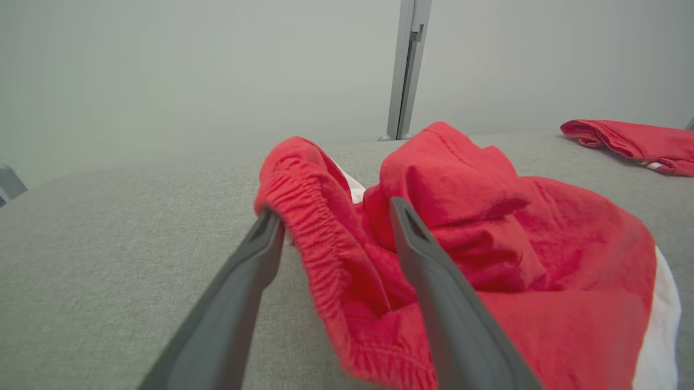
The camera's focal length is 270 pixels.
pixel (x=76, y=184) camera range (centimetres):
33.0
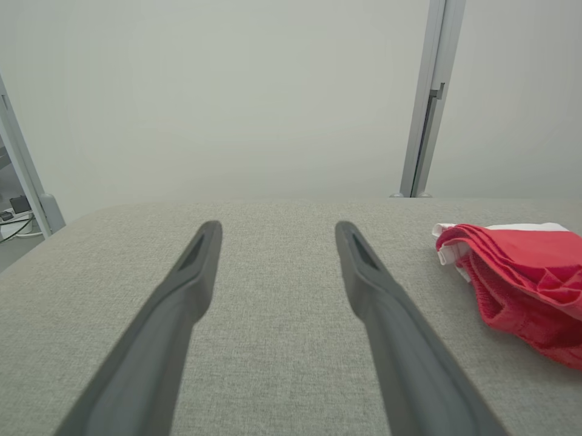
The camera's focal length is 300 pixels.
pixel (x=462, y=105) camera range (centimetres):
66.1
